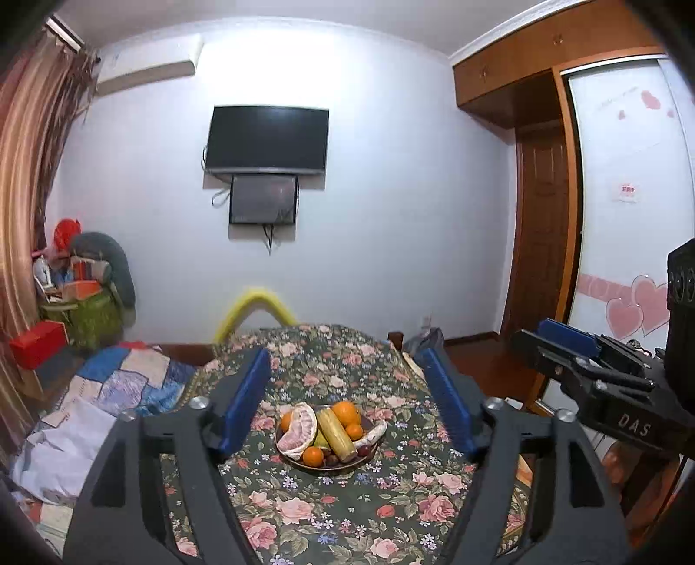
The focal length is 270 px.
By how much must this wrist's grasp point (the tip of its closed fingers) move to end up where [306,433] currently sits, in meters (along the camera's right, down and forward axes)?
(-0.073, 0.231, 0.275)

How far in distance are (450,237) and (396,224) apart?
1.591ft

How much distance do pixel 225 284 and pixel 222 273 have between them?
70 mm

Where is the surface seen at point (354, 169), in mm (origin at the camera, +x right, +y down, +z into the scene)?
(40, -716, 1626)

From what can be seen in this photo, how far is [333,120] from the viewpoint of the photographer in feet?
4.969

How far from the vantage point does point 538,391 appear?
1140 millimetres

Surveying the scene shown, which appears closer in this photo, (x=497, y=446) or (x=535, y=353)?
(x=497, y=446)

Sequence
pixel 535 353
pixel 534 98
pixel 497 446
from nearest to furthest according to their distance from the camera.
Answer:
pixel 497 446
pixel 535 353
pixel 534 98

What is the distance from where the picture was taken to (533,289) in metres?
1.870

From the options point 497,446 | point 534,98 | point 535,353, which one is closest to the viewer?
point 497,446

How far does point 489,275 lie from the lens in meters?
2.167

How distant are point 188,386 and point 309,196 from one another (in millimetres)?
1274

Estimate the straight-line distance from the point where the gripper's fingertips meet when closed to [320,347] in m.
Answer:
0.731

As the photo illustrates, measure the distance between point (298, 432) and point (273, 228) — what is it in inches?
52.84

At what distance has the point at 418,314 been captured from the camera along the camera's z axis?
6.584ft

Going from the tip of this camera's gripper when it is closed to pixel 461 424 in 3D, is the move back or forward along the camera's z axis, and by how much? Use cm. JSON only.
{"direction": "back", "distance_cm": 6.5}

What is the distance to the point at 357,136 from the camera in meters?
1.583

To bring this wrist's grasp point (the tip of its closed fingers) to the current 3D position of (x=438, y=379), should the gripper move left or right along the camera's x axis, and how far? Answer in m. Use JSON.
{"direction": "right", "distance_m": 0.033}

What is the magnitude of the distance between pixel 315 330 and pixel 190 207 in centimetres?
114.0

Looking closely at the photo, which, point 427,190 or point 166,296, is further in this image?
point 427,190

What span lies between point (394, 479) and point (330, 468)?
0.352ft

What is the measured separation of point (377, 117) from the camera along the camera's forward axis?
1.586m

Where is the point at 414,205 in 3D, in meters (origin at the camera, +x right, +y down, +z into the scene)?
(0.467, -0.532, 1.799)

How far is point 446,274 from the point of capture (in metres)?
2.008

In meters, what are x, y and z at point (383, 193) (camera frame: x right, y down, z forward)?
(0.236, -0.583, 1.718)

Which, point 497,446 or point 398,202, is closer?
point 497,446

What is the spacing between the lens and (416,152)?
1.720 m
